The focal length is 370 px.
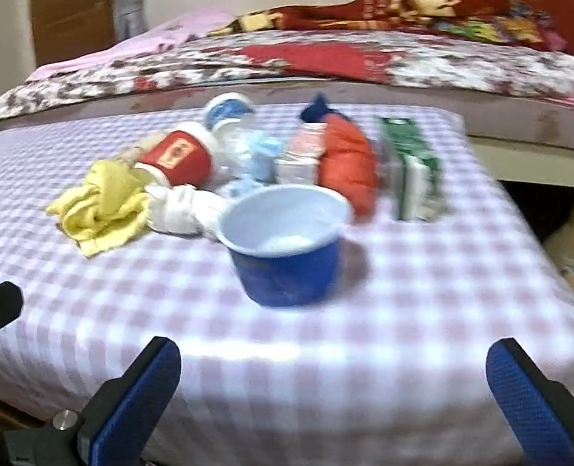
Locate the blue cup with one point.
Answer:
(286, 241)

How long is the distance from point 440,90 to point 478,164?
1.020 feet

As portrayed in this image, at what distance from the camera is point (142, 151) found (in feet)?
1.288

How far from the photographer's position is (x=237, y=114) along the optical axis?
434 millimetres

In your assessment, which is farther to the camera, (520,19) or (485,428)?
(520,19)

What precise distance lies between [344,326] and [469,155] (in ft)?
1.031

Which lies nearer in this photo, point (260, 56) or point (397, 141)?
point (397, 141)

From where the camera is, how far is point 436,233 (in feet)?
0.934

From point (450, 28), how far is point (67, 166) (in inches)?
53.67

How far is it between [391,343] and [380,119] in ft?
0.840

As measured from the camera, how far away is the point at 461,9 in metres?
1.120

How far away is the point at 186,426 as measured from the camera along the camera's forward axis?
23.9 centimetres

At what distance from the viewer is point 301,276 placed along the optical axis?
21.6cm

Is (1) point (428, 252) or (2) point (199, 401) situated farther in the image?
(1) point (428, 252)

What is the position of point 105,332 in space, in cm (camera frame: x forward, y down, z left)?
(22.7, 6.6, 12.5)

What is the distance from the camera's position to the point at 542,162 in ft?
2.218

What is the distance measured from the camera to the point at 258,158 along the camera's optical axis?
1.045ft

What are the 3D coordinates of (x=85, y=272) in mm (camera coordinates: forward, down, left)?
(283, 32, 172)

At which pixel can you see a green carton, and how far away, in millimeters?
[413, 168], 275 millimeters
